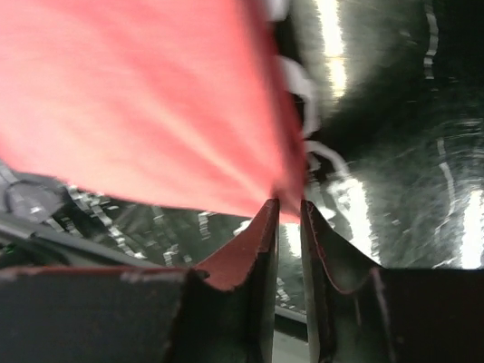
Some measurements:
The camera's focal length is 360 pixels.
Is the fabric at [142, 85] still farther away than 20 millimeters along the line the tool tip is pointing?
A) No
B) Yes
B
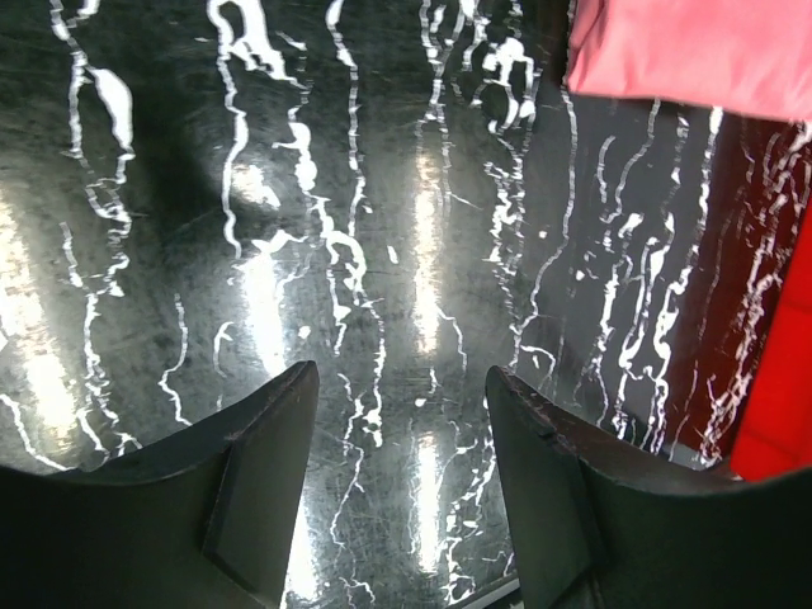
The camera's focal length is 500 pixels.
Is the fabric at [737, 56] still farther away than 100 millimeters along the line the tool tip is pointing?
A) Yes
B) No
A
